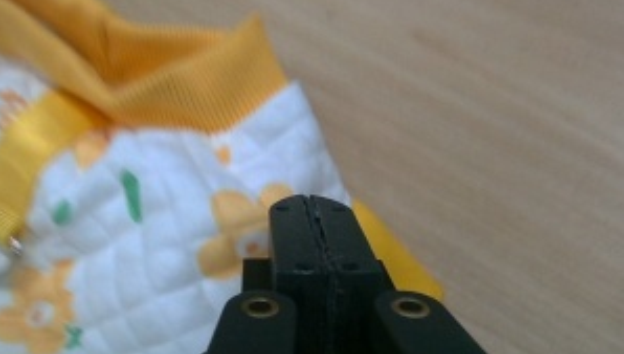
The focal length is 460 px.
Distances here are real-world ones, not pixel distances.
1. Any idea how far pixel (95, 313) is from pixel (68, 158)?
Pixel (95, 313) and pixel (68, 158) are 5.0 centimeters apart.
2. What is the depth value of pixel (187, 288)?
The photo places pixel (187, 288) at a depth of 9.5 centimeters.
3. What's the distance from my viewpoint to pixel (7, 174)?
The distance from the camera to pixel (7, 174) is 10.7 centimeters.
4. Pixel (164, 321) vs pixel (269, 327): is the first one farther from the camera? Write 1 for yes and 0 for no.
1
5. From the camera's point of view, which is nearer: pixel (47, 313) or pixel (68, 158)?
From the camera's viewpoint, the closer of pixel (47, 313) and pixel (68, 158) is pixel (47, 313).
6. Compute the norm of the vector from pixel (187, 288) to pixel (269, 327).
Measured in 3D, the distance from pixel (187, 288) to pixel (269, 327) is 3.7 centimeters.
